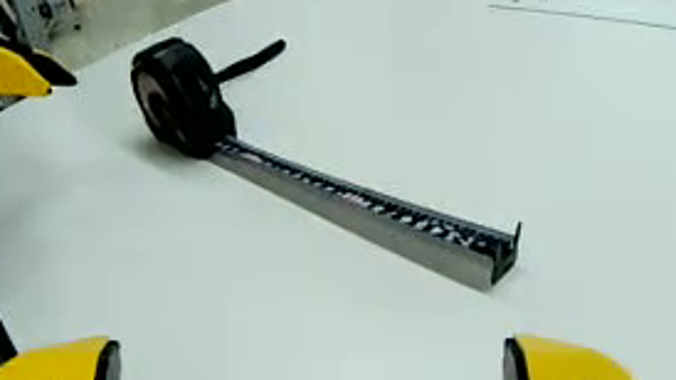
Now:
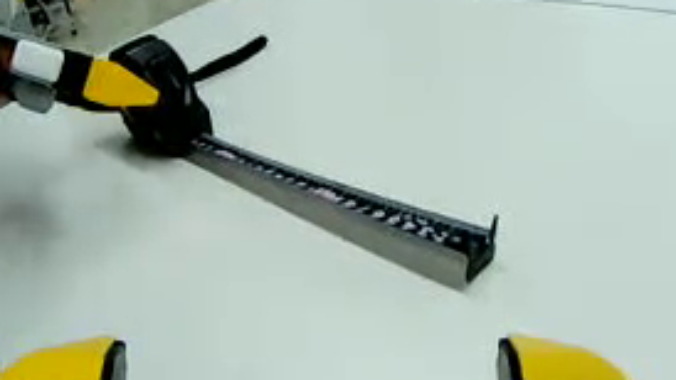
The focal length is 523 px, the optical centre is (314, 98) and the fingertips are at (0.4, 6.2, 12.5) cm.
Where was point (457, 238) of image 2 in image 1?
[483, 243]
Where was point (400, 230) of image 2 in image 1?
[428, 235]
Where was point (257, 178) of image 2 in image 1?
[284, 182]
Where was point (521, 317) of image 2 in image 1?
[540, 318]
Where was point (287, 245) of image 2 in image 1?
[309, 247]
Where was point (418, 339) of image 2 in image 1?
[434, 343]
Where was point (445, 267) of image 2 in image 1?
[469, 270]
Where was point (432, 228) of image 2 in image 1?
[459, 233]
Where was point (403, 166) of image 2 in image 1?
[424, 172]
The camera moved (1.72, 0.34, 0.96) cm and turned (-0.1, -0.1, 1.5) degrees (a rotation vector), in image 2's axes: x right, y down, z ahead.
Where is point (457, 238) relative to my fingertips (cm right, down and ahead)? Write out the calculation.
Match in image 1: (483, 243)
Lens distortion: too large to triangulate
Depth ~ 22.7 cm
Right of the camera ~ 6.5 cm
Down from the camera ~ 6.4 cm
From the fingertips = (right, down, depth) - fingertips = (6.5, 6.4, 22.7) - (0.4, 6.2, 12.5) = (6.1, 0.2, 10.2) cm
Is that point where the fingertips would close? no
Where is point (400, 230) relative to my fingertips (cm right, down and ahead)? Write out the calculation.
Match in image 1: (428, 235)
Lens distortion: too large to triangulate
Depth ~ 24.1 cm
Right of the camera ~ 4.1 cm
Down from the camera ~ 6.3 cm
From the fingertips = (right, down, depth) - fingertips = (4.1, 6.3, 24.1) - (0.4, 6.2, 12.5) = (3.7, 0.1, 11.6) cm
Is that point where the fingertips would close? no
